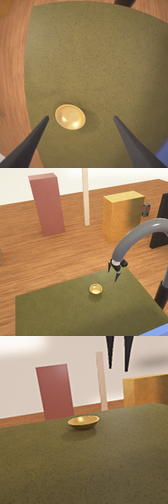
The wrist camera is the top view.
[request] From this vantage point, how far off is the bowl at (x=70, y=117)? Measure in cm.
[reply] Somewhere near 27.6cm.
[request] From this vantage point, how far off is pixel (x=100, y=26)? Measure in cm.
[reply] Somewhere near 20.6cm.
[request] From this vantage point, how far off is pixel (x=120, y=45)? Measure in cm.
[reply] Somewhere near 21.2cm.
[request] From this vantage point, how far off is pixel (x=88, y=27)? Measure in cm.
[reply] Somewhere near 21.0cm.
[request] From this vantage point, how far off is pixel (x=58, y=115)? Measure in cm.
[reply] Somewhere near 26.6cm.
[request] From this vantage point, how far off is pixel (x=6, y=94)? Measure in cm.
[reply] Somewhere near 125.7cm.
